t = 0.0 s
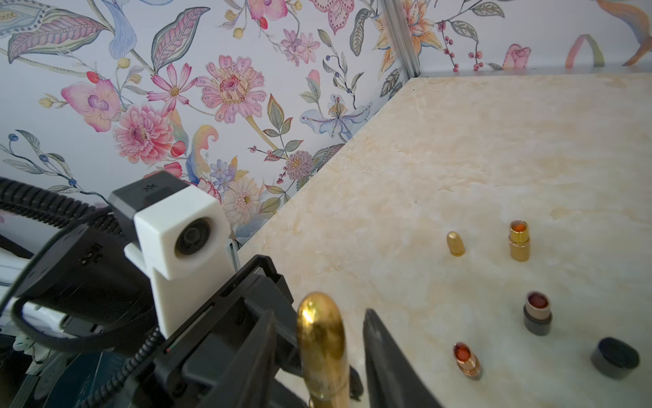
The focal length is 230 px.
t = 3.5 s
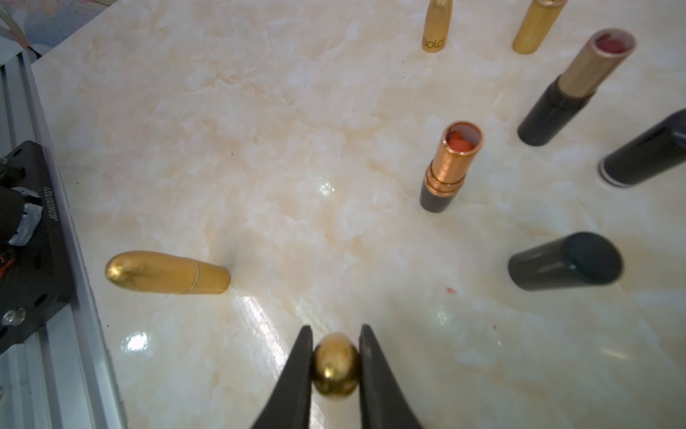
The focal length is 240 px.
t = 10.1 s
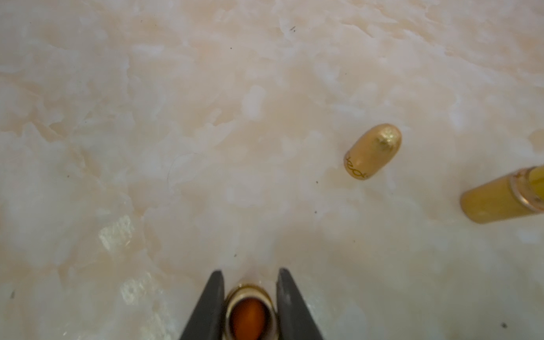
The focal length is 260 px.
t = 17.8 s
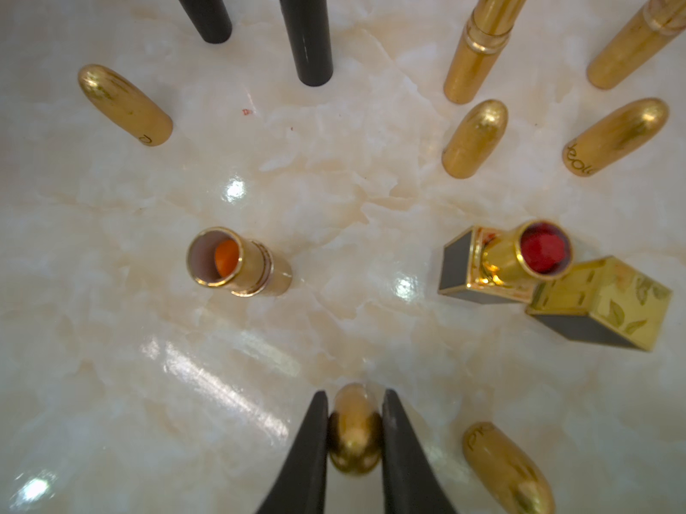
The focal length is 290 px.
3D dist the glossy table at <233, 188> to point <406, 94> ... 10.3cm
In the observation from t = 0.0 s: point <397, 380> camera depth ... 6.4cm
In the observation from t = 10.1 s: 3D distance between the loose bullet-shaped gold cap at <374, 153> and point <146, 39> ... 17.1cm
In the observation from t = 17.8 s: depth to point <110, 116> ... 13.2cm
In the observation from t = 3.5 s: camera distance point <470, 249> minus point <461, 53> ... -5.0cm
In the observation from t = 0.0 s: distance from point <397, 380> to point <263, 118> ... 60.0cm
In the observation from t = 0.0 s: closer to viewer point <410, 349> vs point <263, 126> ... Point <410, 349>
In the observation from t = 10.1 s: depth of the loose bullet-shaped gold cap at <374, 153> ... 13.9cm
